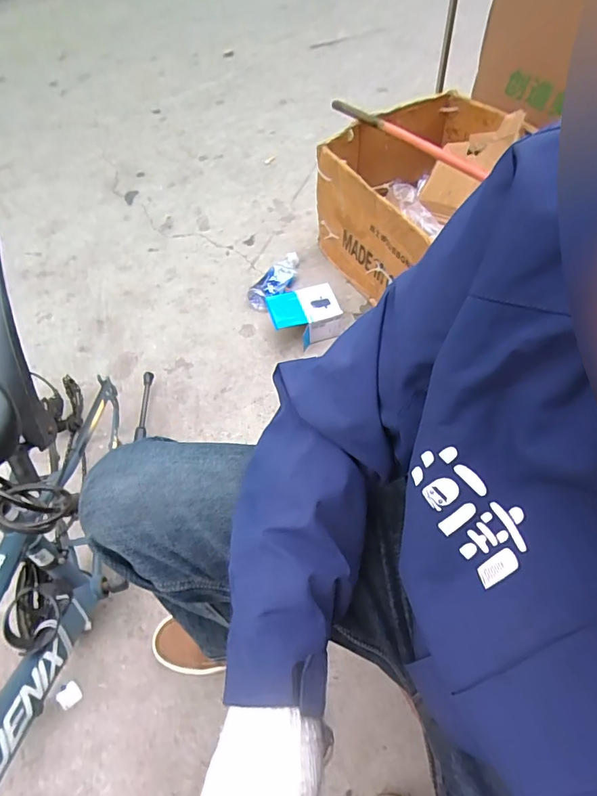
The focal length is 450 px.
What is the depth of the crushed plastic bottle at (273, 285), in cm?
124.4
